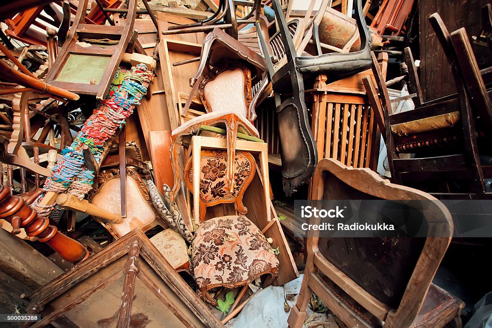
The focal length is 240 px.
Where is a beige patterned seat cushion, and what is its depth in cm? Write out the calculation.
Position in the image: (230, 252)
Opposite edges: (191, 253), (272, 251)
Apparent span = √((272 - 191)² + (253 - 251)²) = 81 px
Real span ≈ 44.0 cm
Depth = focal length × real span / apparent span = 240 × 44.0 / 81 = 130.4 cm
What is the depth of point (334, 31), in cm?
197.8
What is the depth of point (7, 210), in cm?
89.1
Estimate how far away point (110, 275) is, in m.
0.792
